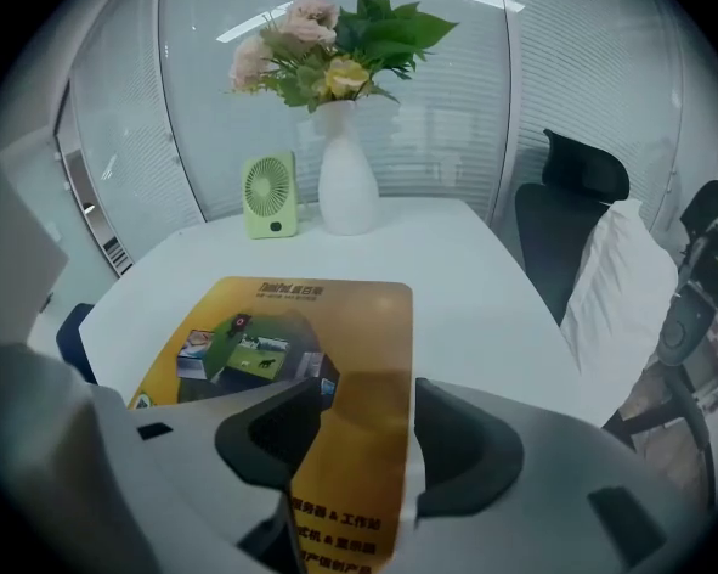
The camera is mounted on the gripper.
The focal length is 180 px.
> Depth estimate for the surface at (x=352, y=314), please.
[A] 4.6 in
[B] 2.1 in
[C] 6.9 in
[D] 3.1 in
[C]
> The surface at (x=503, y=193) is how far from the camera?
[A] 16.6 in
[B] 61.8 in
[C] 32.0 in
[D] 8.6 in
[A]
> In terms of distance from the camera, does the surface at (x=276, y=328) exceed the surface at (x=492, y=158)?
[A] Yes
[B] No
[B]
> Which is at a greater distance from the camera, the surface at (x=467, y=363) or the surface at (x=292, y=195)?
[A] the surface at (x=292, y=195)
[B] the surface at (x=467, y=363)
[A]
> What depth does the camera see the surface at (x=512, y=220) at?
[A] 3.8 in
[B] 17.7 in
[C] 8.2 in
[B]
